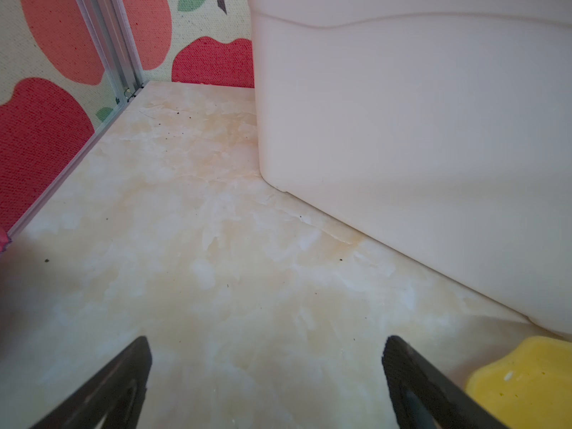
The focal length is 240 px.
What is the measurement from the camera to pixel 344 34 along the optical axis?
0.403 ft

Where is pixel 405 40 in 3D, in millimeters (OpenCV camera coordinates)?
(55, -75, 113)

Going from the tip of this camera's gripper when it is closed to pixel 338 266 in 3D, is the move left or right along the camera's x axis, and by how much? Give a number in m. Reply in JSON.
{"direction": "right", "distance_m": 0.047}

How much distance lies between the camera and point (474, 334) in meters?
0.171

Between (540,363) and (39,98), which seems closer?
(540,363)

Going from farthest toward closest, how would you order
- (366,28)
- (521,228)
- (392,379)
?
(521,228) > (366,28) > (392,379)

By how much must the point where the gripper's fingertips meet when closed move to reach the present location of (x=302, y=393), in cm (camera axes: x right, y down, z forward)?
(1.6, 4.6, 4.3)

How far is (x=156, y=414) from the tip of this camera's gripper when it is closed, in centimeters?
8.5

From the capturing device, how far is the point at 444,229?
170 millimetres

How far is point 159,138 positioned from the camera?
0.882ft

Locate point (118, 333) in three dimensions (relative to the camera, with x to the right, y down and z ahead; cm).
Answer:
(-10.5, 7.0, 14.5)

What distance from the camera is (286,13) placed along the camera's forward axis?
0.130 m

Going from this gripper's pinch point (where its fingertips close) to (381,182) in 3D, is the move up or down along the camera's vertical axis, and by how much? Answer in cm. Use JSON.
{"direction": "up", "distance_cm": 6.9}

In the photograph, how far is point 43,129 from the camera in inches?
10.14

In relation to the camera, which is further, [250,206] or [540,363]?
[250,206]

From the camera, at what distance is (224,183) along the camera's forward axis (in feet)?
0.771

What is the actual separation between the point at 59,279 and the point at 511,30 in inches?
10.90

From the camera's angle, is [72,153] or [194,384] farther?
[72,153]

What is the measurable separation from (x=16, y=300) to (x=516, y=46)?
11.70 inches

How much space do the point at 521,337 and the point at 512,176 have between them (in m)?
0.112

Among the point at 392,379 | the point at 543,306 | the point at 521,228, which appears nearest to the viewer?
the point at 392,379

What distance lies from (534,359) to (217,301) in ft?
0.622

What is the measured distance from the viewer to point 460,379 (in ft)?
0.505

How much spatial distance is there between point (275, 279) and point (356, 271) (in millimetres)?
63

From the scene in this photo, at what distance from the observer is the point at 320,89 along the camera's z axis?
0.485ft

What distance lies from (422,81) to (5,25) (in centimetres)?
37.0

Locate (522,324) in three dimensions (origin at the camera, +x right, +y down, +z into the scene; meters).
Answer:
(0.163, 0.071, 0.180)
